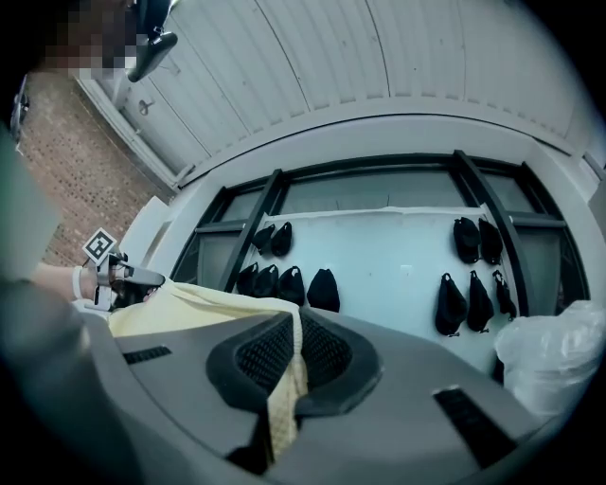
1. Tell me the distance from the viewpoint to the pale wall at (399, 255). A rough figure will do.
Roughly 64 cm from the viewpoint.
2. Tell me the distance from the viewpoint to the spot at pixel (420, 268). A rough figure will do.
Roughly 56 cm from the viewpoint.
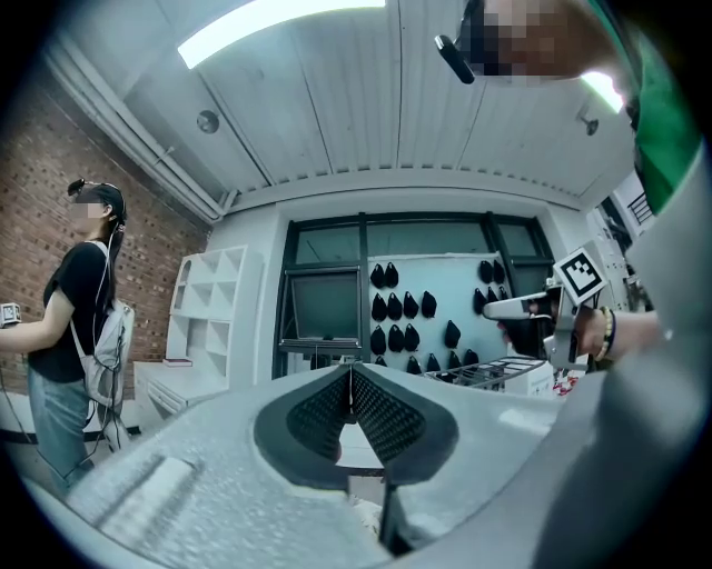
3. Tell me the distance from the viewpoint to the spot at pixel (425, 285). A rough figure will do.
Roughly 170 cm from the viewpoint.
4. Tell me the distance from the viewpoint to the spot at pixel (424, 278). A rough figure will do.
Roughly 173 cm from the viewpoint.
